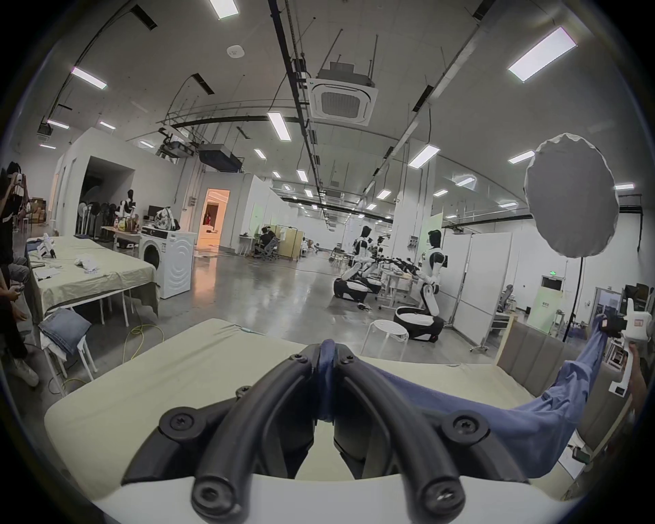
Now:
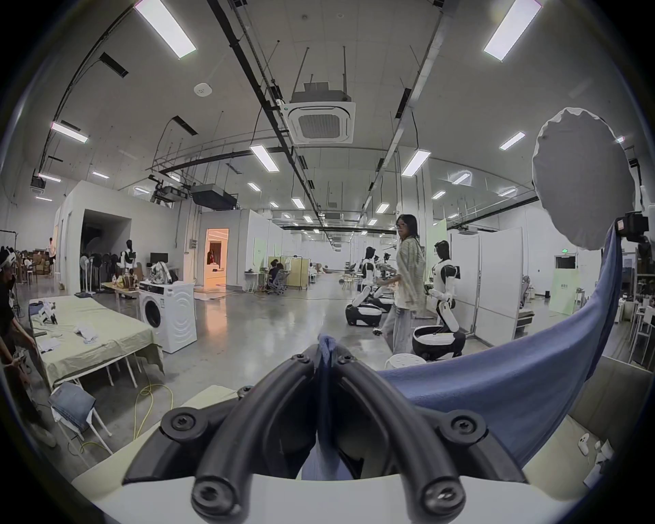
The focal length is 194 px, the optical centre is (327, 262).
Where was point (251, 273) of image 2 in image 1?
[246, 237]
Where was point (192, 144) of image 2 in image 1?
[207, 103]
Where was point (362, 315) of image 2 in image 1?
[350, 289]
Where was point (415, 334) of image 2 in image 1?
[397, 311]
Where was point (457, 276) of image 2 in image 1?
[445, 265]
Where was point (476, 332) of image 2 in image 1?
[454, 323]
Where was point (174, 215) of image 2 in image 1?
[177, 171]
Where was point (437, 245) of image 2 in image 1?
[430, 232]
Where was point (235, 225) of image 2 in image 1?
[237, 188]
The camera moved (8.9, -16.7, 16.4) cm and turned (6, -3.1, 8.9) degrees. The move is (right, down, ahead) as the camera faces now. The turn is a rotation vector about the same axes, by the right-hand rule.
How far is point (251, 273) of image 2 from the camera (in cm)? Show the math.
Match in image 1: (246, 237)
Lens distortion: small
Without the rotation = (246, 237) rotated by (-6, 3.1, -8.9) degrees = (257, 269)
Parallax in x = 257 - 251 = 6 px, too small to triangulate
Depth ≈ 688.9 cm
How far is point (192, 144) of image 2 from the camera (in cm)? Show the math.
Match in image 1: (207, 103)
Lens distortion: too large to triangulate
Depth ≈ 495.8 cm
